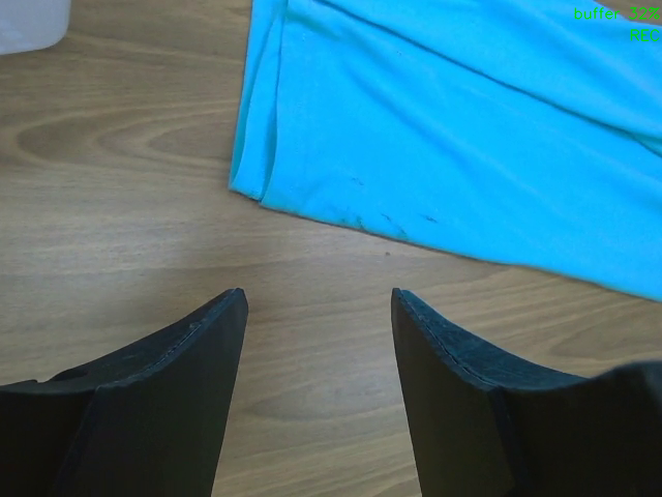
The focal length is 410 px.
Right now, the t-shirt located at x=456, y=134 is 17.2 cm from the gripper tips.
